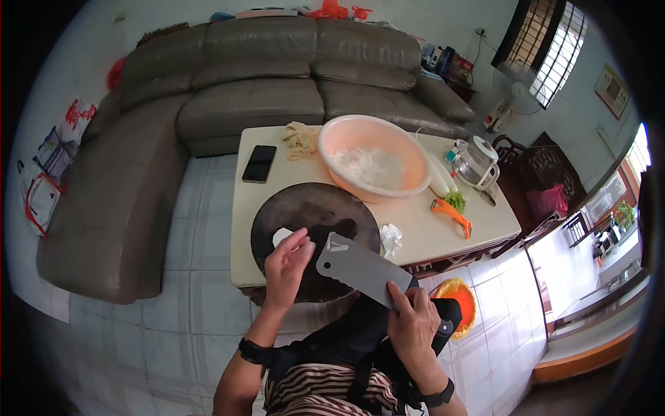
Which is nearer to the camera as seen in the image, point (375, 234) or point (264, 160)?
point (375, 234)

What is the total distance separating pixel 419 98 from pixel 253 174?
4.364 ft

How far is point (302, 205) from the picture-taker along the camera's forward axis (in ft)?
1.757

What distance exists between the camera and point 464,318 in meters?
0.739

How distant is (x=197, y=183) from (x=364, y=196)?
1.087 metres

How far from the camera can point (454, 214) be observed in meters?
0.652

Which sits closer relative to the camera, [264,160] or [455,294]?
[264,160]

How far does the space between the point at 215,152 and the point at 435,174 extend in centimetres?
118.7

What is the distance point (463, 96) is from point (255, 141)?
2.057 meters

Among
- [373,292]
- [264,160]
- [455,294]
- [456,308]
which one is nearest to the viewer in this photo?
[373,292]

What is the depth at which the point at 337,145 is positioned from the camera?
68.7 centimetres

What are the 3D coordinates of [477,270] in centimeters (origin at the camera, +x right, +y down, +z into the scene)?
(98.7, 34.4, 116.4)

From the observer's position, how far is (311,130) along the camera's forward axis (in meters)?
0.713

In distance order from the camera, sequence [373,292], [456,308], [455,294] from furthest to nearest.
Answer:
[455,294] > [456,308] > [373,292]

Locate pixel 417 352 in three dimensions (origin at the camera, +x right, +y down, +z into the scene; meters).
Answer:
(0.133, 0.204, 0.260)

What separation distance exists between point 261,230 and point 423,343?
414mm

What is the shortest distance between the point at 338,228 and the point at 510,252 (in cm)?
179.9

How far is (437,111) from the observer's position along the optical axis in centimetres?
120.5

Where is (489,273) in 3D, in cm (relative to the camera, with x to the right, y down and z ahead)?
(111.8, 38.2, 116.0)

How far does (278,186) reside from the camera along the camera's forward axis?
23.07 inches

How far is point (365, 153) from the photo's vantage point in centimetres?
69.5

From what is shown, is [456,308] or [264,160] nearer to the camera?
[456,308]

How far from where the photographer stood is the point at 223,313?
80.9cm
